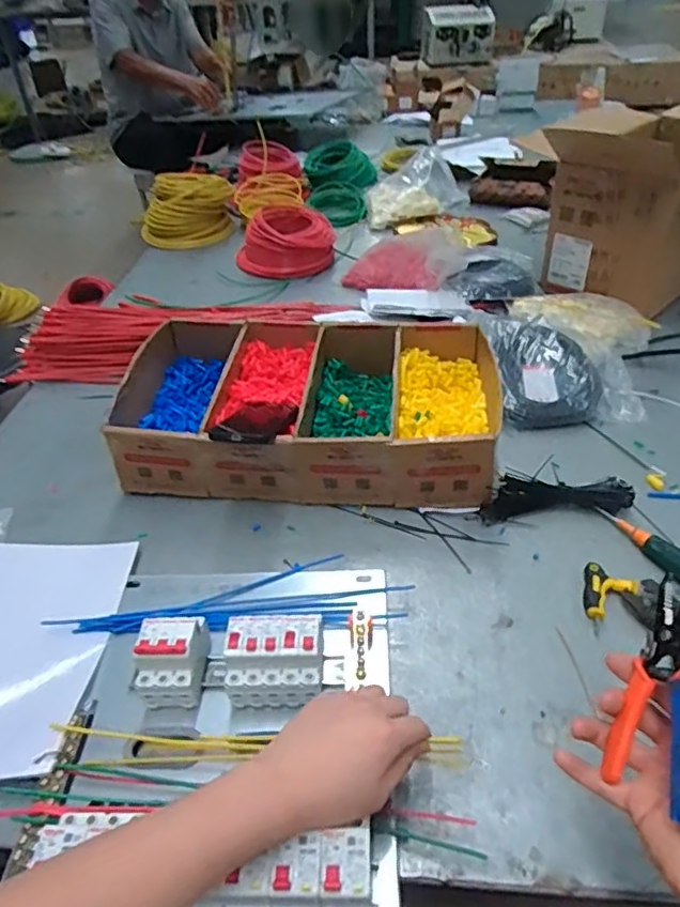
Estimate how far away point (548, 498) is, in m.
0.795
